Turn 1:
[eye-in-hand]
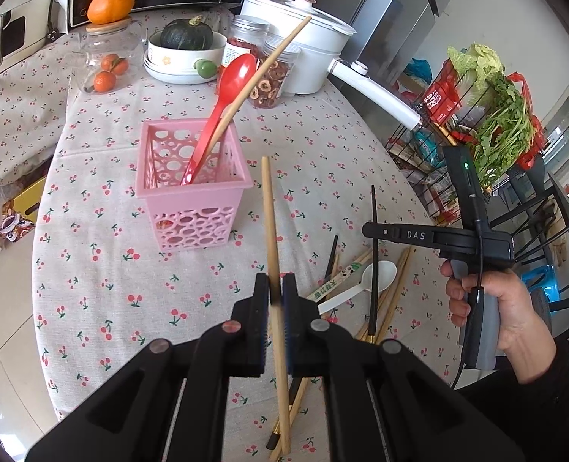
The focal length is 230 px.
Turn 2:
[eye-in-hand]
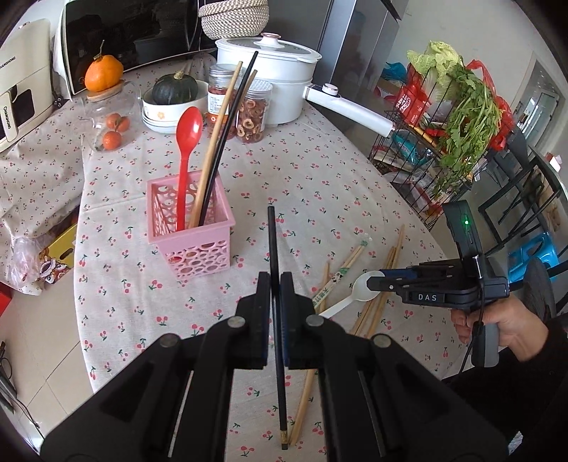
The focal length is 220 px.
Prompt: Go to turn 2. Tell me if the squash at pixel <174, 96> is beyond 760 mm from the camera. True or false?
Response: false

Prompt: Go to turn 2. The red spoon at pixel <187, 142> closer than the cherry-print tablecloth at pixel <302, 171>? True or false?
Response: true

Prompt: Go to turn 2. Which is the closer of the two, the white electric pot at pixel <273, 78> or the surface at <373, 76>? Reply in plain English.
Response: The closer one is the white electric pot at pixel <273, 78>.

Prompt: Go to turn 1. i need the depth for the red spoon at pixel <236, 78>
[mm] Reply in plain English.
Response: About 153 mm.

